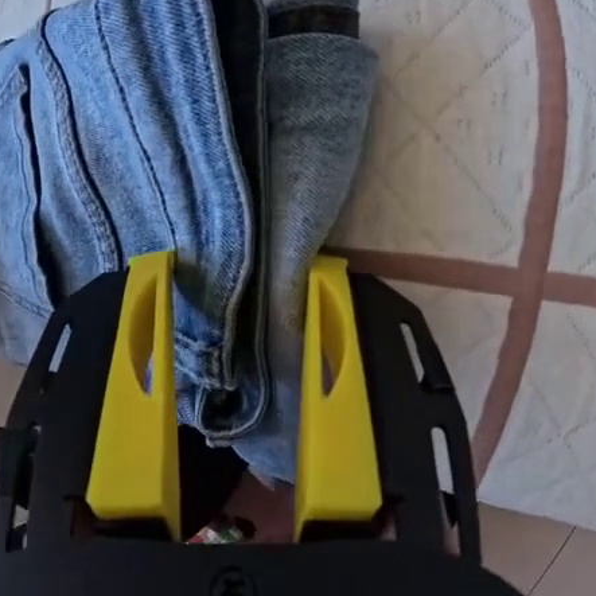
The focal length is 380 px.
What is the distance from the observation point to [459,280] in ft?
0.614

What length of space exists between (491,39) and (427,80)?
0.041m

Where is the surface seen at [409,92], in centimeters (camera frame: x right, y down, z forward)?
(6.0, -10.5, 17.7)

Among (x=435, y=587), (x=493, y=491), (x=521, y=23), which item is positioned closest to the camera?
(x=435, y=587)

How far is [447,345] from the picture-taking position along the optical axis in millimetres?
196

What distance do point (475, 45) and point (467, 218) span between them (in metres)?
0.089

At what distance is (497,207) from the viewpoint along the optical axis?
0.171 metres

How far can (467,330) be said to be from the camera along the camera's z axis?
190 millimetres

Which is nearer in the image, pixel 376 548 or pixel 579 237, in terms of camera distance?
pixel 376 548

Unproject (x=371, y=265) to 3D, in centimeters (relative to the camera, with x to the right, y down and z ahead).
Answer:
(4.1, -1.8, 20.6)

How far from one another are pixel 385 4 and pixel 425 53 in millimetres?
37

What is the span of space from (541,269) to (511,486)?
12.8cm

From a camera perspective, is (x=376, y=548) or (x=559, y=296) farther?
(x=559, y=296)

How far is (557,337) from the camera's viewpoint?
16.9 cm

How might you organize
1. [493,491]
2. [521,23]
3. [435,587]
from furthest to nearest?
[493,491]
[521,23]
[435,587]

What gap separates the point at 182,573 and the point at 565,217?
0.657 ft

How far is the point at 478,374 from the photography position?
0.629 ft

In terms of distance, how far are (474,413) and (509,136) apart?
0.145 metres

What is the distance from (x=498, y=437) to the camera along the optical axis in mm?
193

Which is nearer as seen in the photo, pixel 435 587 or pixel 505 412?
pixel 435 587

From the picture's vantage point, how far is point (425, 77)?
172 mm

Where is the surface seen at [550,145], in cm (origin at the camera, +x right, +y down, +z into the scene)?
(12.3, -7.2, 15.3)

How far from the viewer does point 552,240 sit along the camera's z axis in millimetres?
163
